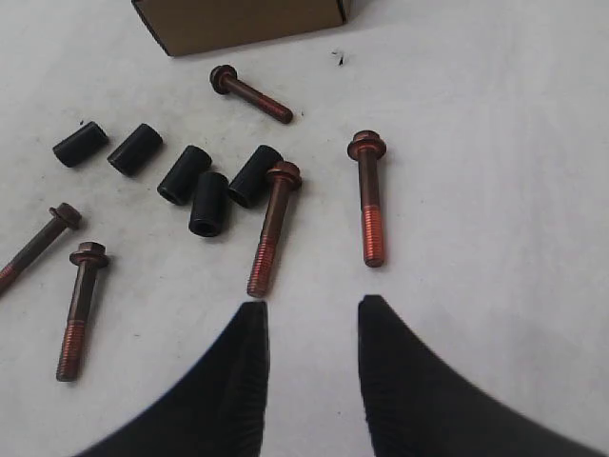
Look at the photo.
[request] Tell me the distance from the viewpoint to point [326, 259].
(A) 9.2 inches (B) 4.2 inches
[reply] (A)
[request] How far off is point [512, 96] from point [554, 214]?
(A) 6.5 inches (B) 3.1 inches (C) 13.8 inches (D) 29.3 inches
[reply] (B)
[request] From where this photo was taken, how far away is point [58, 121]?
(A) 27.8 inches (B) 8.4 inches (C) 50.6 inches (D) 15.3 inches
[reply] (D)
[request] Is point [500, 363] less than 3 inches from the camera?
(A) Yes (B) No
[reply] (B)
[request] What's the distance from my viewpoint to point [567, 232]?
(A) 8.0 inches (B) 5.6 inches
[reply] (A)
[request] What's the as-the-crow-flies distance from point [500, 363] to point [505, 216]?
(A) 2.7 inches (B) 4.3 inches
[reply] (A)
